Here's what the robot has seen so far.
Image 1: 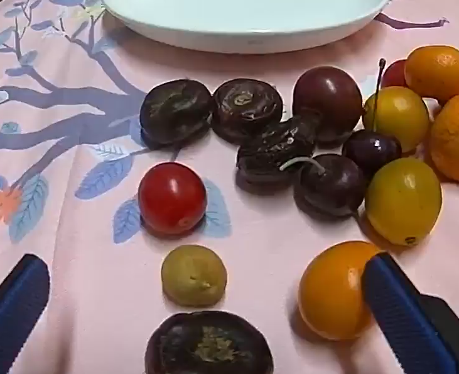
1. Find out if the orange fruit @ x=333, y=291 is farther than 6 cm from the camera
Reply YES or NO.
YES
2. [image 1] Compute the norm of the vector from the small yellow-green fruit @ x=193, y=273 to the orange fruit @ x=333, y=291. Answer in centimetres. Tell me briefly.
Close to 5.1 cm.
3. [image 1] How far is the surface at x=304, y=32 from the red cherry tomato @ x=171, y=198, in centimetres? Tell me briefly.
Looks like 13.7 cm.
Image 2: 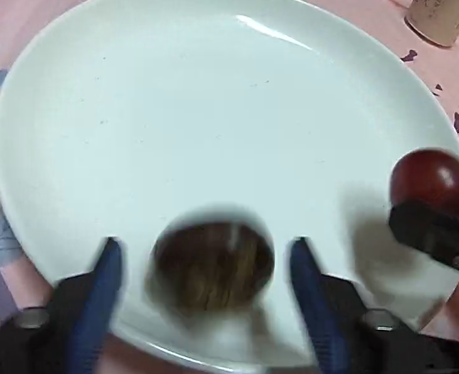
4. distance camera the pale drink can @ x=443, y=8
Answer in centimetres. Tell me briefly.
Maybe 31.8 cm.
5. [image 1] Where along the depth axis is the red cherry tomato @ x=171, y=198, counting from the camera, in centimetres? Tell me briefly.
Roughly 16.0 cm.
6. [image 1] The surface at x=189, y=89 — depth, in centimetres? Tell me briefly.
Maybe 20.4 cm.
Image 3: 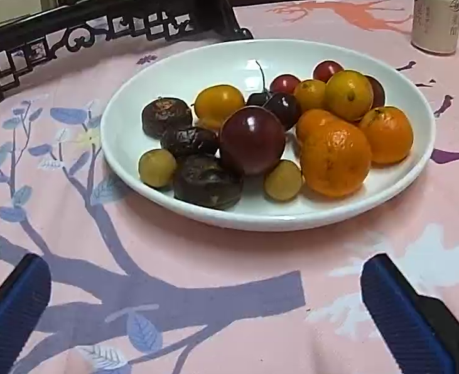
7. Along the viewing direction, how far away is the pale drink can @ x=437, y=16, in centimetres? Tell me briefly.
Estimated at 38.4 cm.
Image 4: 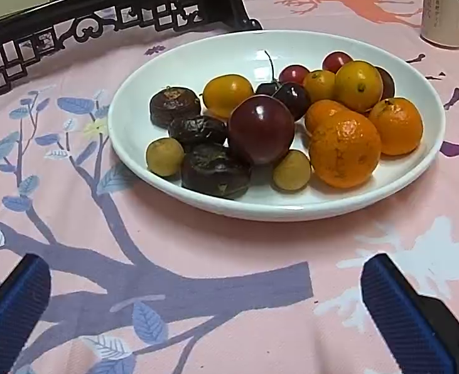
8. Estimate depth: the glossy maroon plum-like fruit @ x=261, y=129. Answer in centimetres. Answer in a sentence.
The glossy maroon plum-like fruit @ x=261, y=129 sits about 21.4 cm away.
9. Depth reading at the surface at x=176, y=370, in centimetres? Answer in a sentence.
Its depth is about 16.6 cm.
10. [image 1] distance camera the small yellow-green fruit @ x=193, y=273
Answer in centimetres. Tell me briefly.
13.9 cm, roughly.
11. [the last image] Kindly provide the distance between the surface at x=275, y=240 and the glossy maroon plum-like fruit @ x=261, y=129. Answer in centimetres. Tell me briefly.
Estimated: 6.4 cm.
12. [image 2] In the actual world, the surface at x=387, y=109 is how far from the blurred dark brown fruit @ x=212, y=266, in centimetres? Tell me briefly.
Roughly 17.9 cm.
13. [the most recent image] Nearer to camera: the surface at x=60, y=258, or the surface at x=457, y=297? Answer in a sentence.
The surface at x=457, y=297 is nearer.
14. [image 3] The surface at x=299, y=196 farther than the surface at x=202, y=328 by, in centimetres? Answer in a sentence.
I'd say 5.6 cm.
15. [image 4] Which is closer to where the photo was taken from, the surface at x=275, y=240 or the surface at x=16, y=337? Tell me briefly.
Closer: the surface at x=16, y=337
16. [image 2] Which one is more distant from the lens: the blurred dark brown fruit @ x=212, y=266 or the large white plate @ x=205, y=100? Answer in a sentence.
The large white plate is the more distant one.
